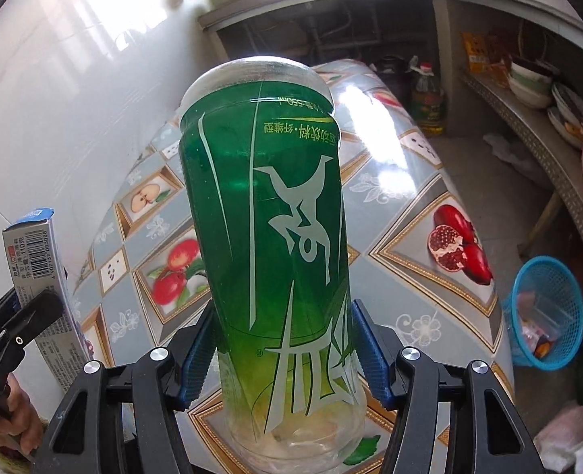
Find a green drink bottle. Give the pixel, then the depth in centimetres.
(272, 229), 7.6 cm
